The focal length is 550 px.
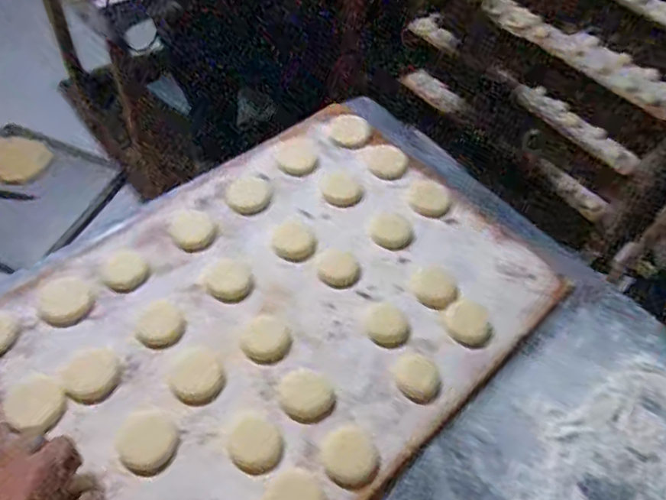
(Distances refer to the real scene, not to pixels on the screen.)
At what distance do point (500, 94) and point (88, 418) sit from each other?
5.046ft

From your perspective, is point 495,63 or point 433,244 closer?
point 433,244

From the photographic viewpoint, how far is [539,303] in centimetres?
63.4

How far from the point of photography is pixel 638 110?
1.490m

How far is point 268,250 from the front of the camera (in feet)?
2.143

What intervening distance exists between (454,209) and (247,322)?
0.304 m

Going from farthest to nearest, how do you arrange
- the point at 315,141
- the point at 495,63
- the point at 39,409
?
the point at 495,63 > the point at 315,141 > the point at 39,409

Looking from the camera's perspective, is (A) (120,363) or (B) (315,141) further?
(B) (315,141)

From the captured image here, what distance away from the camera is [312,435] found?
523mm

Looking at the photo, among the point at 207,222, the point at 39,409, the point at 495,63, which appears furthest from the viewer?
the point at 495,63

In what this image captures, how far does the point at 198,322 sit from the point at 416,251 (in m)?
0.269

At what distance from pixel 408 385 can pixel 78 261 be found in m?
0.396

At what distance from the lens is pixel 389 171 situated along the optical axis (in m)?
0.731

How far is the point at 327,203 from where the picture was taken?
69.5 centimetres

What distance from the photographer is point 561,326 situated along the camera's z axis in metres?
0.620

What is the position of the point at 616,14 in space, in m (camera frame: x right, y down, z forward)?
(0.790, -0.656, 1.520)

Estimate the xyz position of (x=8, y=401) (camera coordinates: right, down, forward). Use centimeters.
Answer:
(-30.8, 14.3, 51.7)

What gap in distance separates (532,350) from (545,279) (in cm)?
10.5

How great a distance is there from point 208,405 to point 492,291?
33.9cm

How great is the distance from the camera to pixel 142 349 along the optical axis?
56.5cm

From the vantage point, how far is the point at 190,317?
0.587 m

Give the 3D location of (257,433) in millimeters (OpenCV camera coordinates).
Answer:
(-72, 174, 519)

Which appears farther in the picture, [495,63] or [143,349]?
[495,63]
